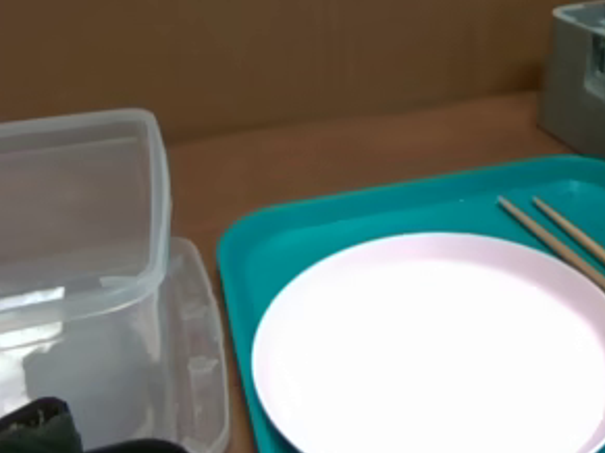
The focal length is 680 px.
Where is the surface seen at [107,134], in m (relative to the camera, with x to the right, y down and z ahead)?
(-0.105, -0.052, 0.389)

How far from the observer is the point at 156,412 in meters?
0.29

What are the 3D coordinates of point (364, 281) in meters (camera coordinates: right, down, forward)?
(0.037, 0.031, 0.390)

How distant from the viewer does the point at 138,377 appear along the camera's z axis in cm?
26.9

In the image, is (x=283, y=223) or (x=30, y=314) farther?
(x=283, y=223)

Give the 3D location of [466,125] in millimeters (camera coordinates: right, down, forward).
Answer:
(150, -92, 598)

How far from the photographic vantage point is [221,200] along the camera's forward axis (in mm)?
516

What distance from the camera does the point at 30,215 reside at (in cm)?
41.0

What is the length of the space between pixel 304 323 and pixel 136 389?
111 mm

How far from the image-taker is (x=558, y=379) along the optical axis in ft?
1.05

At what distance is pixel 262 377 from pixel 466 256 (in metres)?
0.15

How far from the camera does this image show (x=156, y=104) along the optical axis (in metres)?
0.60

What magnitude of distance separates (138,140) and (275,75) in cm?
24.0

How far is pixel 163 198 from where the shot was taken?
1.006 ft

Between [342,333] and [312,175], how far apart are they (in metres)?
0.20

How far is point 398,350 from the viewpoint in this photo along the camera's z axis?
1.150ft

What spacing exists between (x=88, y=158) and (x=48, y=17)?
0.692 feet

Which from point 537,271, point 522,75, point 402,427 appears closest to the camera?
point 402,427

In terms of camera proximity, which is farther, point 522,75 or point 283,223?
point 522,75

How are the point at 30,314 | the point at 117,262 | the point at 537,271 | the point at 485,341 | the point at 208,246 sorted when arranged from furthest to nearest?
the point at 208,246 → the point at 117,262 → the point at 537,271 → the point at 485,341 → the point at 30,314

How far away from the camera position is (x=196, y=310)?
398 mm

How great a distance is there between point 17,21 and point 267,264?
28.7 centimetres

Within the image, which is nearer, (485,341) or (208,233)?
(485,341)
